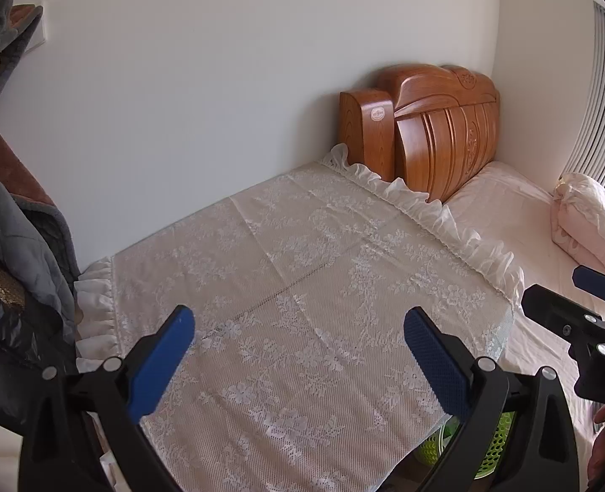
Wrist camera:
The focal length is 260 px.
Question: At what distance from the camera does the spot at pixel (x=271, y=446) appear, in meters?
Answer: I'd estimate 0.24 meters.

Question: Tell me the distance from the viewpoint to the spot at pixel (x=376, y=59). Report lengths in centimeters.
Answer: 59 centimeters.

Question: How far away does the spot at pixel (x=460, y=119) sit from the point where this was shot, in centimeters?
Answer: About 83 centimeters from the camera.

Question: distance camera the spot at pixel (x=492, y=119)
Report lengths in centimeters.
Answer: Roughly 109 centimeters from the viewpoint.

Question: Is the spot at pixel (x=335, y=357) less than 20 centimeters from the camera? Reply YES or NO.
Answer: NO

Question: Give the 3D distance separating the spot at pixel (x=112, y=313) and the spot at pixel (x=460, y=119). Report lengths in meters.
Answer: That's roughly 1.27 meters.

